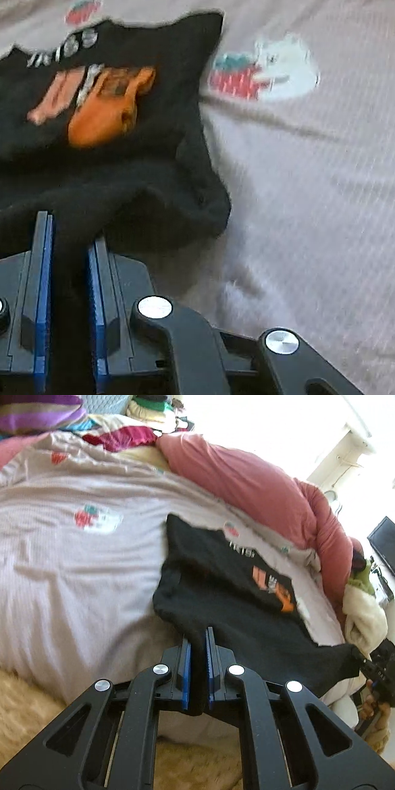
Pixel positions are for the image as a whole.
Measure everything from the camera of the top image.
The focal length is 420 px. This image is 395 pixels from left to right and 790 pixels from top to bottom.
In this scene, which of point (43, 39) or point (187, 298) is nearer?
point (187, 298)

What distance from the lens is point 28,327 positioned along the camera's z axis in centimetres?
7.4

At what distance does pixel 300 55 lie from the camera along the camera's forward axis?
1.076ft

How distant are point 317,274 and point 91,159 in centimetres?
18.9

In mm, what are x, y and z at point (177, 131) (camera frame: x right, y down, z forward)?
(-14, -46, 291)

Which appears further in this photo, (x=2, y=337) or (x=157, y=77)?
(x=157, y=77)

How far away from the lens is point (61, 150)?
310 millimetres

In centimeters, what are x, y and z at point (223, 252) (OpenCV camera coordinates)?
(1.5, 3.0, 22.9)

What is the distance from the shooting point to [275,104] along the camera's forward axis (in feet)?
0.98

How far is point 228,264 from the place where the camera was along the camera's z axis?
223mm

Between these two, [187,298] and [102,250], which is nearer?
[102,250]

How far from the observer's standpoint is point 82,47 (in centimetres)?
43.5

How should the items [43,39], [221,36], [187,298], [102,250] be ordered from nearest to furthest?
[102,250] < [187,298] < [221,36] < [43,39]

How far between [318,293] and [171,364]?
14.4 cm

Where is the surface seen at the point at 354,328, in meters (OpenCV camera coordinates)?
(0.078, 0.063, 0.182)

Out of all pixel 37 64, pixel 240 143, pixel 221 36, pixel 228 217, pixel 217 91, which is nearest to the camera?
pixel 228 217

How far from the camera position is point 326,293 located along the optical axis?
0.645ft

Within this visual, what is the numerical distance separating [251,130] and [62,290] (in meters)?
0.21

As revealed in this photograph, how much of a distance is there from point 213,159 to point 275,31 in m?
0.16

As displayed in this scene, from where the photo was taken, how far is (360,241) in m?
0.21

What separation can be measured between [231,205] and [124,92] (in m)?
0.14

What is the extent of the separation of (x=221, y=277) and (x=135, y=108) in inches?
6.54

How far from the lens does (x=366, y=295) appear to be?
18.9cm
